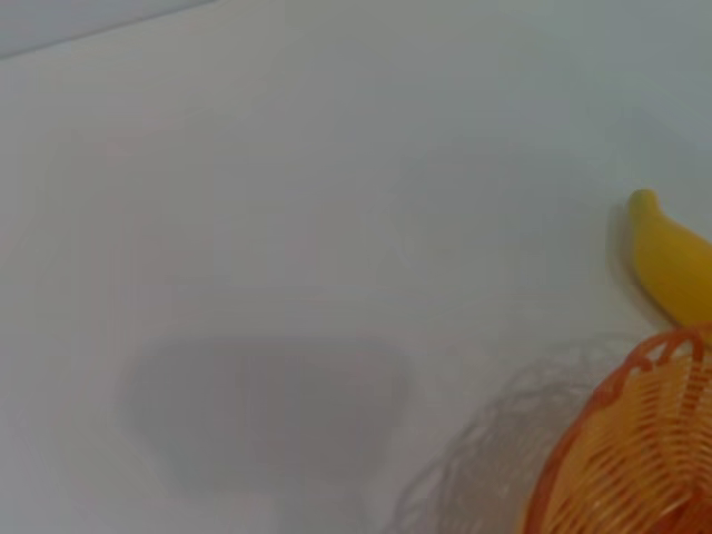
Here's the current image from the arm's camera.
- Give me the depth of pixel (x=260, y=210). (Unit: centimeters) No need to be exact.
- about 34 cm
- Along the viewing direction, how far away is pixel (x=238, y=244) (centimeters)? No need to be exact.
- about 32 cm
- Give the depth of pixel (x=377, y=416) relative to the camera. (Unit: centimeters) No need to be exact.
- about 28 cm
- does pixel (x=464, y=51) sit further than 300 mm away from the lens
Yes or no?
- yes
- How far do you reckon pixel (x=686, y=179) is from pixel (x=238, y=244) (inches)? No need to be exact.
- about 12 in
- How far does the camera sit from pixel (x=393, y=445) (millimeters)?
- about 276 mm
